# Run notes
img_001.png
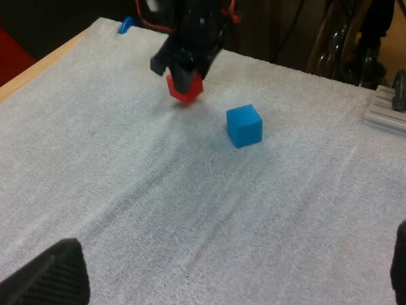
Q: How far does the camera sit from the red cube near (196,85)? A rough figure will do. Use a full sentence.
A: From the lens, the red cube near (196,85) is about 634 mm away.
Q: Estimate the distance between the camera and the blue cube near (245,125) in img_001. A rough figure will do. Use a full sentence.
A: The photo places the blue cube near (245,125) in img_001 at a depth of 564 mm.
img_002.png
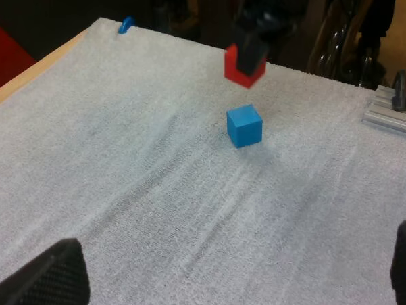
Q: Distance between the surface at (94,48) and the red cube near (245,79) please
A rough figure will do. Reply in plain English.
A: Straight-line distance, the surface at (94,48) to the red cube near (245,79): 421 mm.
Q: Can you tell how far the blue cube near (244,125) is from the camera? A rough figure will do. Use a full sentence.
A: The distance between the lens and the blue cube near (244,125) is 564 mm.
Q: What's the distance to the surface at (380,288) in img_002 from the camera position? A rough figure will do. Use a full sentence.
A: The range from the camera to the surface at (380,288) in img_002 is 425 mm.
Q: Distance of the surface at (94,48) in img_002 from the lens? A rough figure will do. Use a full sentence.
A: Along the camera's viewing axis, the surface at (94,48) in img_002 is 815 mm out.
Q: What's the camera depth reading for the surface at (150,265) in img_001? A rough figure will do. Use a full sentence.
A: The camera is separated from the surface at (150,265) in img_001 by 466 mm.
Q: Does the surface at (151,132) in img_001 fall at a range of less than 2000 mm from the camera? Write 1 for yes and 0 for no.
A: 1
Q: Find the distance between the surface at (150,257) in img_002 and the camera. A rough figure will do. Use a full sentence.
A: Judging by eye, the surface at (150,257) in img_002 is 473 mm from the camera.
